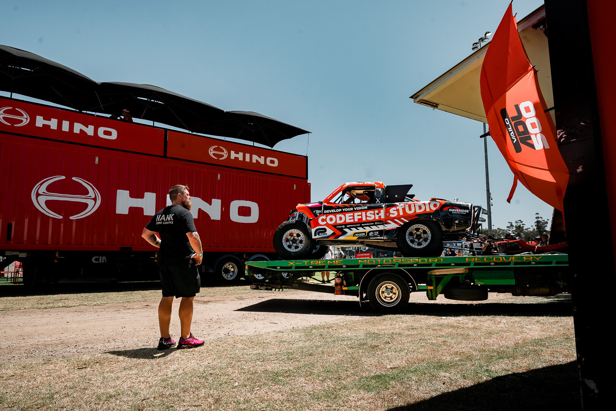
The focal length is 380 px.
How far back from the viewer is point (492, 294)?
956 centimetres

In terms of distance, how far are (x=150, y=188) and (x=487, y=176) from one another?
18391 mm

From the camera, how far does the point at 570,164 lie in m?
1.85

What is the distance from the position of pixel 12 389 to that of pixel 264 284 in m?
4.87

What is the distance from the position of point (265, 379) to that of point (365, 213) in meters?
5.25

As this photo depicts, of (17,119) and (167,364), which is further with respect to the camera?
(17,119)

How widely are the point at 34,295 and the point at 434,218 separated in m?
10.2

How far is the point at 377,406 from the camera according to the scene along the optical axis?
8.07 feet

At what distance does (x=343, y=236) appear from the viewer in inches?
313

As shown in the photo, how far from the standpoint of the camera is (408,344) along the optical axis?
13.6 ft

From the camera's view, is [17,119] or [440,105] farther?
[17,119]

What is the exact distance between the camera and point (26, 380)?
9.83 ft

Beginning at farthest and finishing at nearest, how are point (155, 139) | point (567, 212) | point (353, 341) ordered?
point (155, 139) → point (353, 341) → point (567, 212)

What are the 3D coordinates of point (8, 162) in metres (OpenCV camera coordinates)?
(-7.71, -1.10, 9.85)

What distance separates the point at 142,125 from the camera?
1206 cm

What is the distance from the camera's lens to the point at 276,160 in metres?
14.5

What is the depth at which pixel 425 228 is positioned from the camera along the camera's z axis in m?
7.49

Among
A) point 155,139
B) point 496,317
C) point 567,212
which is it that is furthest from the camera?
point 155,139

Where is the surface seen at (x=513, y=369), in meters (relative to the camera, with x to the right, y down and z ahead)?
(1.71, 1.36, 3.17)

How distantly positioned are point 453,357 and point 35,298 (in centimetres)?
976

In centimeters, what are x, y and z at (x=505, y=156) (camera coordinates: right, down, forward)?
(113, -28, 219)

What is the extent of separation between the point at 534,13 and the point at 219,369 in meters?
4.00

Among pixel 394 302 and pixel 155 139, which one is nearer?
pixel 394 302
